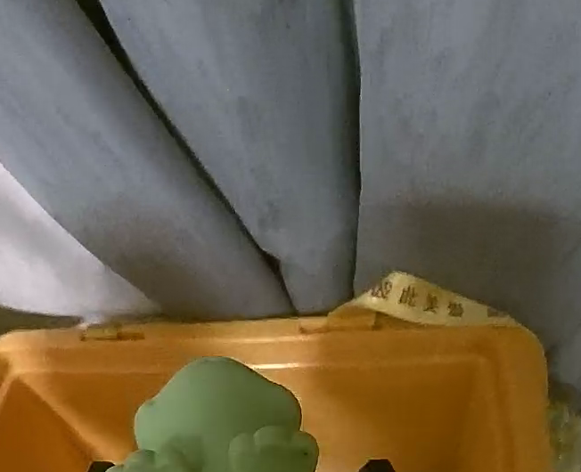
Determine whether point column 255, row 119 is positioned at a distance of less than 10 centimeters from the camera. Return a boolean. False
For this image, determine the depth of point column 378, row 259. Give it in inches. About 10 inches
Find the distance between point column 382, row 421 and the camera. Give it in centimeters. About 28 centimeters
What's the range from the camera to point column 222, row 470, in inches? About 4 inches
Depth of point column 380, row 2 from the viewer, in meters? About 0.16 meters
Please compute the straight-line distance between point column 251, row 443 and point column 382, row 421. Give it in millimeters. About 194 millimeters
